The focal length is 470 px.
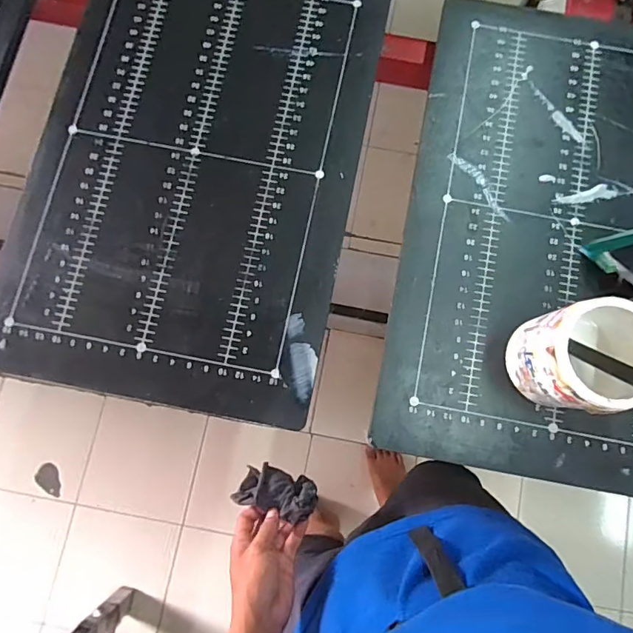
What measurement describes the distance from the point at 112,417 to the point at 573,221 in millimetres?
1401

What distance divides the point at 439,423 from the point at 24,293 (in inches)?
20.27

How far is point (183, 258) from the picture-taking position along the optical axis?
57.8cm

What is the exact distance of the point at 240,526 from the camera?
57.6cm

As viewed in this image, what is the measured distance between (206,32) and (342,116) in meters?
0.218

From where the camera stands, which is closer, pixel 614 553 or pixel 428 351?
pixel 428 351

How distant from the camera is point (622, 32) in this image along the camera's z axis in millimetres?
607

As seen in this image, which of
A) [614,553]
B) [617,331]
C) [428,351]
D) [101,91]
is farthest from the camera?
[614,553]

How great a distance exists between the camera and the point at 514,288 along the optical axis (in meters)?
0.546

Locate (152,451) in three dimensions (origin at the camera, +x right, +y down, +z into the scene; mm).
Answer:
(-490, 405, 1474)

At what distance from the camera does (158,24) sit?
0.634 meters

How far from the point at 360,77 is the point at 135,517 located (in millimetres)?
1403

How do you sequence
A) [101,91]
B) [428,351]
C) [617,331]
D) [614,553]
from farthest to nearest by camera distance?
[614,553], [101,91], [428,351], [617,331]

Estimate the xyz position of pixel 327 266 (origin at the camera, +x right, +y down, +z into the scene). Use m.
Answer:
(0.015, -0.062, 0.567)

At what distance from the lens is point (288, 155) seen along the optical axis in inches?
23.17

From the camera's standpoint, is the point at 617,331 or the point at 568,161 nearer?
the point at 617,331

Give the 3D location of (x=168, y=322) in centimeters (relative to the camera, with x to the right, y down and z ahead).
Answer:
(-17.4, 0.6, 57.0)

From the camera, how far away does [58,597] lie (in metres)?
1.441

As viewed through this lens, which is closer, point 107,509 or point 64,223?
point 64,223

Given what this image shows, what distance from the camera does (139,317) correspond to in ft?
1.873

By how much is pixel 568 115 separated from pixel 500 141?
0.097 m

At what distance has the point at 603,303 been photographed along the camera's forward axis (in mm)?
406

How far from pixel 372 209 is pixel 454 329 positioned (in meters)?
1.030
